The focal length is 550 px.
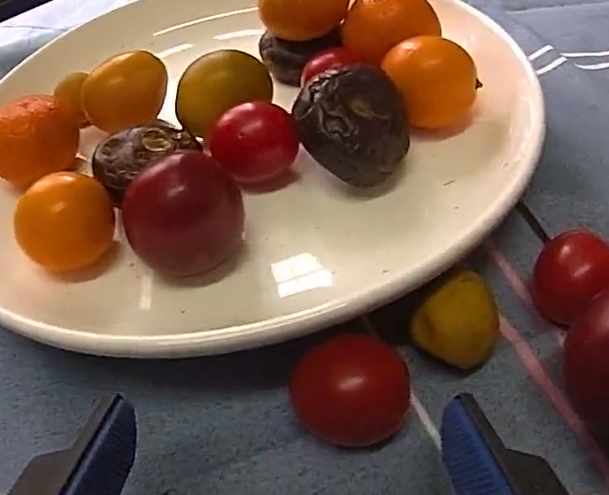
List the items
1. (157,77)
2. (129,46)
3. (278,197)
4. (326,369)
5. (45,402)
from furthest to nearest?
(129,46) → (157,77) → (278,197) → (45,402) → (326,369)

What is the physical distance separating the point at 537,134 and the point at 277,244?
95 millimetres

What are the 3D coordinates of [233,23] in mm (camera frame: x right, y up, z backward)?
(-40, 128, -291)

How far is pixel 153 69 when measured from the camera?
22.6cm

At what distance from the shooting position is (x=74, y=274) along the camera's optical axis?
0.181 metres

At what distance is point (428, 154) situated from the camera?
0.207 m

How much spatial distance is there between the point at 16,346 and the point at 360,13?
191mm

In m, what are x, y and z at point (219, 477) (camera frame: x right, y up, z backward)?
(-0.023, -0.062, -0.136)

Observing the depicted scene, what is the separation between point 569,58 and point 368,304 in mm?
226

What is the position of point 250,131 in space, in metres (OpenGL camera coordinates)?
(-0.019, 0.041, -0.188)

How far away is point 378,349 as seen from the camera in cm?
13.3

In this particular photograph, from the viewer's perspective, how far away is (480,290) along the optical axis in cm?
14.4

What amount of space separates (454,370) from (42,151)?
17.8 centimetres

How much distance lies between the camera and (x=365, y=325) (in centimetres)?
16.5

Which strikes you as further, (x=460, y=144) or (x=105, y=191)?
(x=460, y=144)

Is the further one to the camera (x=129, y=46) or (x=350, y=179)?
(x=129, y=46)

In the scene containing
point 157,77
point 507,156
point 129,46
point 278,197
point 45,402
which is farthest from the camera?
point 129,46

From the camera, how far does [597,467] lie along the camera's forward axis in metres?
0.125

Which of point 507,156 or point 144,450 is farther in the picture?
point 507,156

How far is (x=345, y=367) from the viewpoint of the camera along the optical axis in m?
0.129

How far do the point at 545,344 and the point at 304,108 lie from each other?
11.1 cm

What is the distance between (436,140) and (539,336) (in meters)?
0.091

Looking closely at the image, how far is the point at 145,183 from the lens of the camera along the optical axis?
0.158 metres
